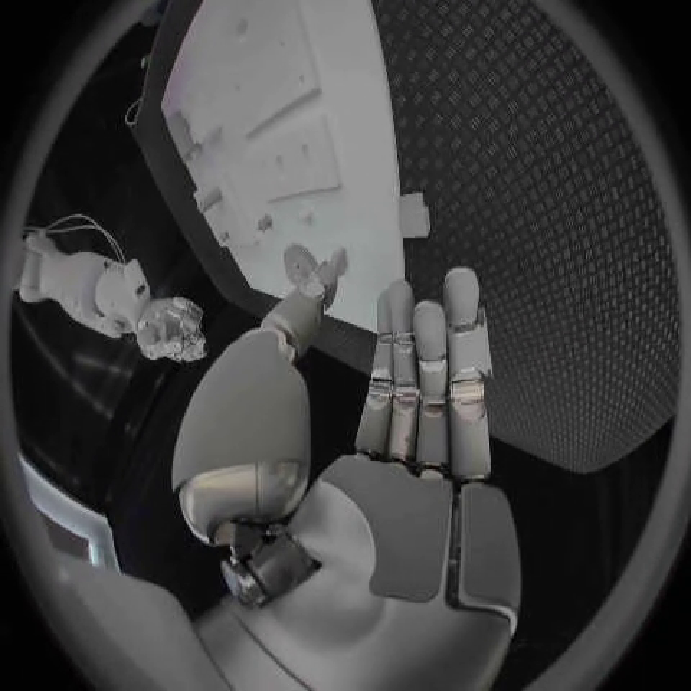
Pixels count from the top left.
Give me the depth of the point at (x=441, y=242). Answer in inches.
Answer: ~5.5 in.
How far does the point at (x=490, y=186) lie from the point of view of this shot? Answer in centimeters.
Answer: ~9.1 cm.
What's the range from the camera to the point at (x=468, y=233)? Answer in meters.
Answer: ~0.122 m.
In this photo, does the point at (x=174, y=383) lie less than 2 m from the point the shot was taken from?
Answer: Yes.
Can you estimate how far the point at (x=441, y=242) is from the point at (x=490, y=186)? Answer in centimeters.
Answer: ~5.5 cm.
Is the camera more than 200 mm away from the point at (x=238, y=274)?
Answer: Yes.
